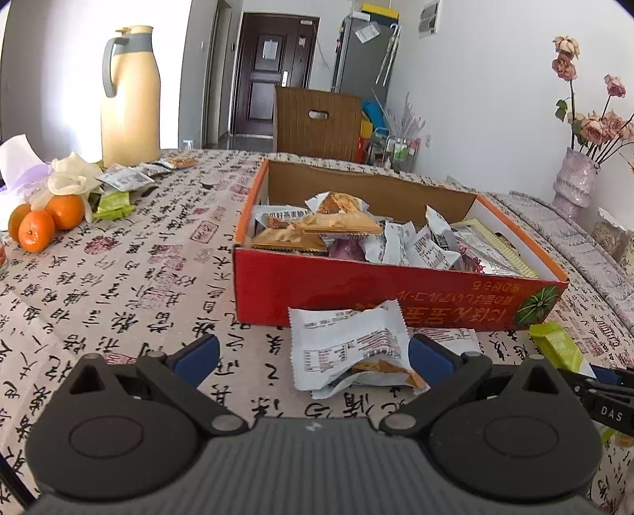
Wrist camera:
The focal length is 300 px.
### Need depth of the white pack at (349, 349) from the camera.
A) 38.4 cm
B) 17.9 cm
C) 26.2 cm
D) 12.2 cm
B

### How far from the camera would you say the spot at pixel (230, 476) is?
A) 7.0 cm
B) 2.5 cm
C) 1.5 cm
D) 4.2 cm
D

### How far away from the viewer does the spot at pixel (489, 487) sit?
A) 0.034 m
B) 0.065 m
A

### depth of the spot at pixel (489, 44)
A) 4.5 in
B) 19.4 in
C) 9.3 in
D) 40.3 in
D

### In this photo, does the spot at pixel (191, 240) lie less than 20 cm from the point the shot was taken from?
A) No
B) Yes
A

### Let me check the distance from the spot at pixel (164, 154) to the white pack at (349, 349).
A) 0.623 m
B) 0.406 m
A

